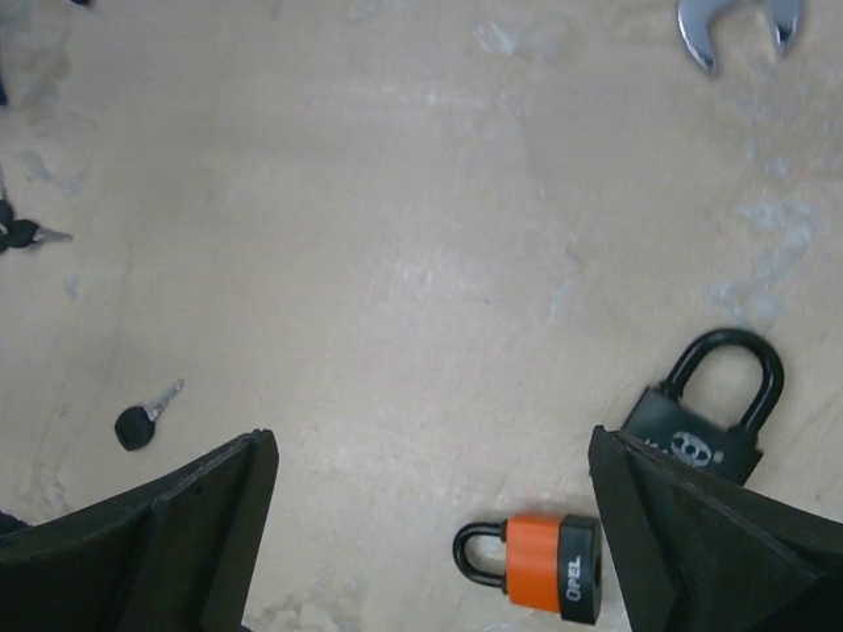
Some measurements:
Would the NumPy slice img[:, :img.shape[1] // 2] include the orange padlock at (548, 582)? no
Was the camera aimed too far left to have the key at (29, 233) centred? no
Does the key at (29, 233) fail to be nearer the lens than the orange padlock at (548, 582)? yes
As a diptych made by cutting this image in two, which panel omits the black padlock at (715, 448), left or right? left
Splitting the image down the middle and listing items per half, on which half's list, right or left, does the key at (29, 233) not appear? right
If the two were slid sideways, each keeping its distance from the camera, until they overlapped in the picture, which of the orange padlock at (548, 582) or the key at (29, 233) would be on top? the orange padlock
